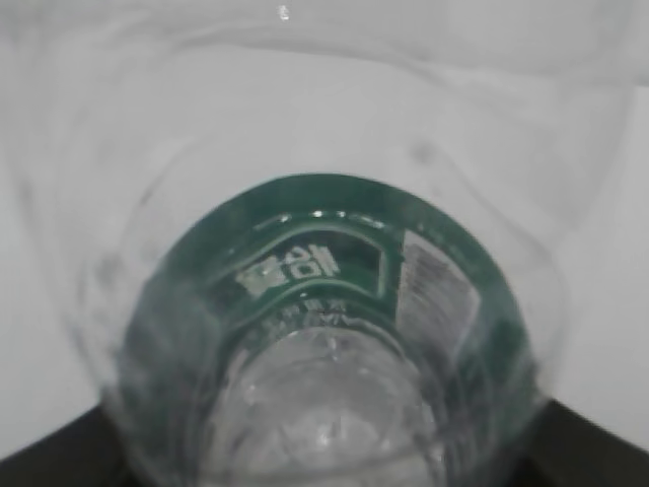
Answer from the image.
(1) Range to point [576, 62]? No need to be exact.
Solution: 36 centimetres
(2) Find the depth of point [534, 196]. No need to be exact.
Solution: 24 centimetres
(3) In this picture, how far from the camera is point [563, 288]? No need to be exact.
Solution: 19 centimetres
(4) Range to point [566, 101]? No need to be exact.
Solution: 31 centimetres
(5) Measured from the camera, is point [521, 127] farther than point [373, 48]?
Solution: no
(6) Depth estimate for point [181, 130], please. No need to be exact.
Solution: 27 centimetres
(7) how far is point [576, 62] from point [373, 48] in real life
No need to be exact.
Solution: 15 centimetres
